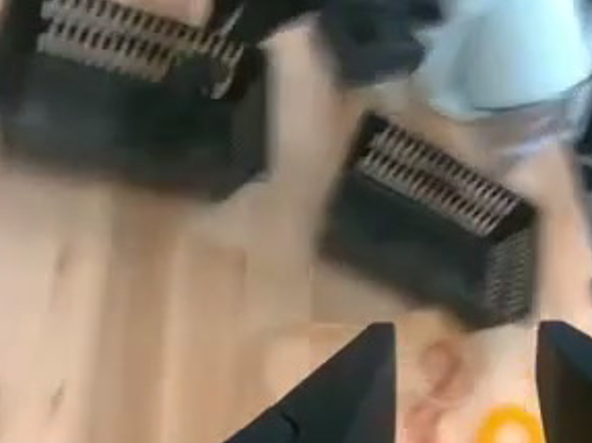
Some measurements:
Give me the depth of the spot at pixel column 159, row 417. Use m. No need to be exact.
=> 0.36m.
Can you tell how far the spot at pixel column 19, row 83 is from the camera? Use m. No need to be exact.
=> 0.43m.
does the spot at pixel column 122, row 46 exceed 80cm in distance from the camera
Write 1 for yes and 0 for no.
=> 0
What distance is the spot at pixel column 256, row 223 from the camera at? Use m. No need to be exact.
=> 0.45m.
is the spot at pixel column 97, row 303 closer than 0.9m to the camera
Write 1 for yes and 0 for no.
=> 1
